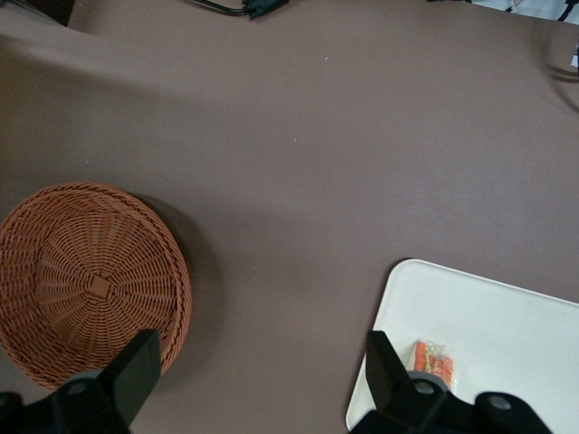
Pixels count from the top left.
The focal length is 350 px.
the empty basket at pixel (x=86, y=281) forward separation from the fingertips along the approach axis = 12.7 in.
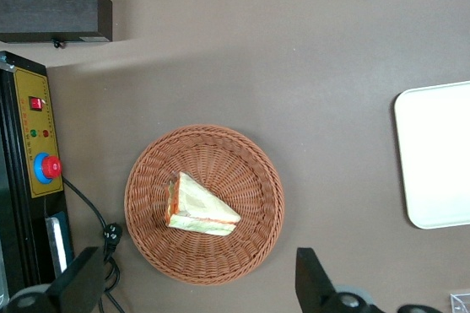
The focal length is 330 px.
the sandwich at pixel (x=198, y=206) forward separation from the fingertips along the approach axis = 14.8 in.
